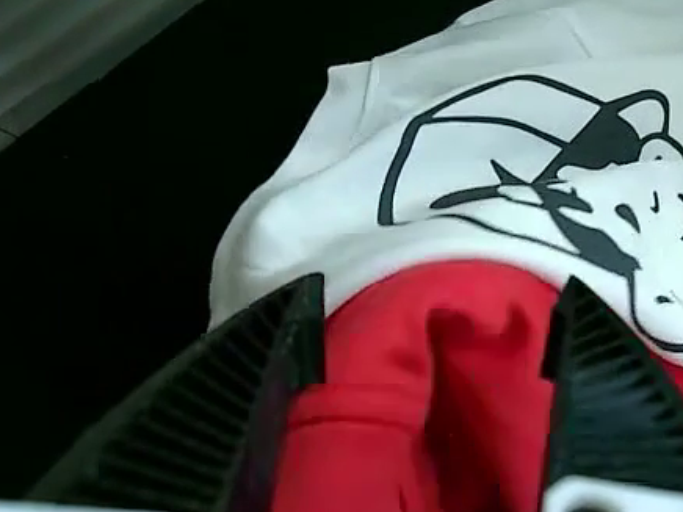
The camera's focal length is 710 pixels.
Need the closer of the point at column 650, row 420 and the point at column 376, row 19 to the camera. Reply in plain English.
The point at column 650, row 420, by the look of it.
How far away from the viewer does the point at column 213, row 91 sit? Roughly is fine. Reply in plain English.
35 centimeters or so.
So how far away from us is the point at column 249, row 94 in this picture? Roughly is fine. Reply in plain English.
Approximately 35 centimeters.
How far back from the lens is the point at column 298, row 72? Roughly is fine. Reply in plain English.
35 centimeters or so.
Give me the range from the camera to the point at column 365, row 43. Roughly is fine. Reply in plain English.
Close to 35 centimeters.
